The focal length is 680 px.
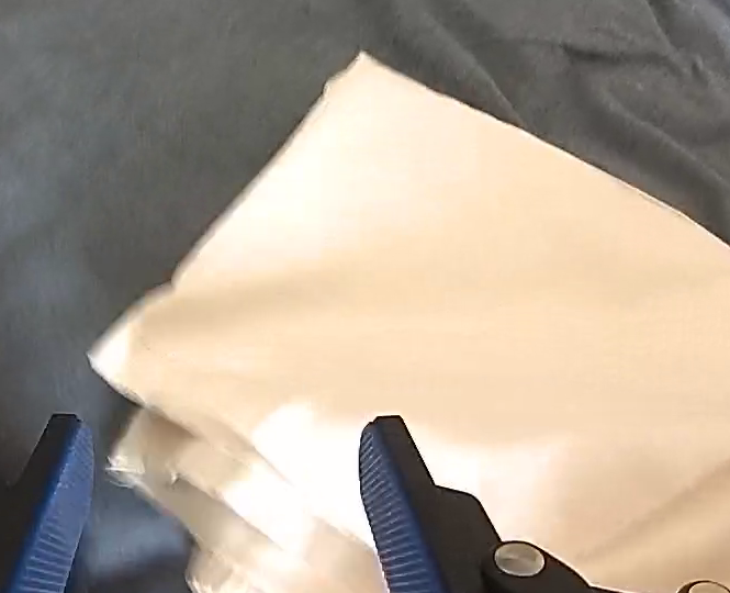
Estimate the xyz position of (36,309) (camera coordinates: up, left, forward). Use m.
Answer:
(-0.006, 0.121, 0.229)

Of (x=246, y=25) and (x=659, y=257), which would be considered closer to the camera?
(x=659, y=257)

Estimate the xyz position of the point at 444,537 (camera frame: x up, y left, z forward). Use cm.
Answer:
(-3.3, -1.2, 8.9)

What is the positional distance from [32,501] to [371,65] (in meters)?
0.245

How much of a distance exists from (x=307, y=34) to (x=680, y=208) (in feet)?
0.636

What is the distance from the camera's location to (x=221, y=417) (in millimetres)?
193

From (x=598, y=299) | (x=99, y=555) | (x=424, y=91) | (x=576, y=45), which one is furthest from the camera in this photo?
(x=576, y=45)

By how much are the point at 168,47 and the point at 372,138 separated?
0.351 feet

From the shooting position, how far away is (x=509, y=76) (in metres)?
0.309

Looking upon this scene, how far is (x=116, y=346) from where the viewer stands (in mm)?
201

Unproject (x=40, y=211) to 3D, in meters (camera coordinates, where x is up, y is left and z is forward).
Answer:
(0.033, 0.128, 0.243)

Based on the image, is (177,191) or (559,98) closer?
(177,191)

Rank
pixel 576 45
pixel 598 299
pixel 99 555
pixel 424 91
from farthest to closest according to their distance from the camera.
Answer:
pixel 576 45 → pixel 424 91 → pixel 598 299 → pixel 99 555

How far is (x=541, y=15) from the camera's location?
33.3cm

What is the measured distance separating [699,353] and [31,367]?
250 mm

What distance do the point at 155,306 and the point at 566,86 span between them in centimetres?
22.5

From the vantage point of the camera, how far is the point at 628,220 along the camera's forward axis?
26.3cm

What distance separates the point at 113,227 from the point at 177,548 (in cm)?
12.3

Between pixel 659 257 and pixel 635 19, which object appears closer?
pixel 659 257

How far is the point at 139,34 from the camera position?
0.286 meters

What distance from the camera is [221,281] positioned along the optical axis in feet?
0.732

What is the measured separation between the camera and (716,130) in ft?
1.050

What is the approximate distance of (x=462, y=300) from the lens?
0.782ft
